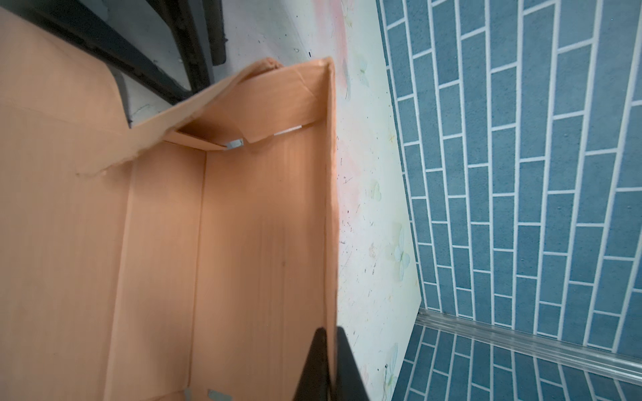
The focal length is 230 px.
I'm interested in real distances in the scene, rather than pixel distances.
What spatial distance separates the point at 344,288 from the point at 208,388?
0.718 feet

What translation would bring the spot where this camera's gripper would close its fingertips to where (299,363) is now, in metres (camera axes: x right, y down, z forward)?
(-0.013, 0.021, 0.019)

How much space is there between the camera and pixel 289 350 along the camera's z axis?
0.12m

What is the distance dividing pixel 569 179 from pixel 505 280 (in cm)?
24.6

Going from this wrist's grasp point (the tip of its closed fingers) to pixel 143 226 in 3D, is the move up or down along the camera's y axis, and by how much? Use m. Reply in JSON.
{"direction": "up", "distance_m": 0.042}

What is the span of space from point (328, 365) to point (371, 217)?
0.35m

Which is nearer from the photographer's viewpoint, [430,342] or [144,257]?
[144,257]

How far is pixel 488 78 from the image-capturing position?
0.40 meters

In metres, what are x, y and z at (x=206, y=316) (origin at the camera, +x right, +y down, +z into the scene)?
(-0.076, 0.063, 0.143)

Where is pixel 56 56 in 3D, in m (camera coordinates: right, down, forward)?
(-0.126, -0.067, 0.106)

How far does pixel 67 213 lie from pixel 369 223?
357mm

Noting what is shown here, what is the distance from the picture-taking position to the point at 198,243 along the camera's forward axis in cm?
15.2

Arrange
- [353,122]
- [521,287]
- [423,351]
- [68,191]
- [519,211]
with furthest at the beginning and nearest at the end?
[423,351], [521,287], [519,211], [353,122], [68,191]

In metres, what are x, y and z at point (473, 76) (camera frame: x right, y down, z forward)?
(0.264, -0.225, 0.407)

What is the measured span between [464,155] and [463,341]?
47.1 centimetres

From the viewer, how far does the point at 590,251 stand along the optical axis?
42.3 centimetres

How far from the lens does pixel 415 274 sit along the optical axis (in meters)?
0.63

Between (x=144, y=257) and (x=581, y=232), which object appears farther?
(x=581, y=232)

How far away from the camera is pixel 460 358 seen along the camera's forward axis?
1.909ft

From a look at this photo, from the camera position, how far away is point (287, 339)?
0.12 m

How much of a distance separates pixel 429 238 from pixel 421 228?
3.3 centimetres

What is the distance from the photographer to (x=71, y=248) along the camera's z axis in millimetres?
106

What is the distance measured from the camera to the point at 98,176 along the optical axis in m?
0.12

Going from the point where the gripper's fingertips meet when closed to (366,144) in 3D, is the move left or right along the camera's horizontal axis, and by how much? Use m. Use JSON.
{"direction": "right", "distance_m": 0.072}

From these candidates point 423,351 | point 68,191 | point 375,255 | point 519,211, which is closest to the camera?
point 68,191

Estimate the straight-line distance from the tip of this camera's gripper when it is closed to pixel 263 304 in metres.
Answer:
0.05

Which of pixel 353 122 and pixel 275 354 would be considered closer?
pixel 275 354
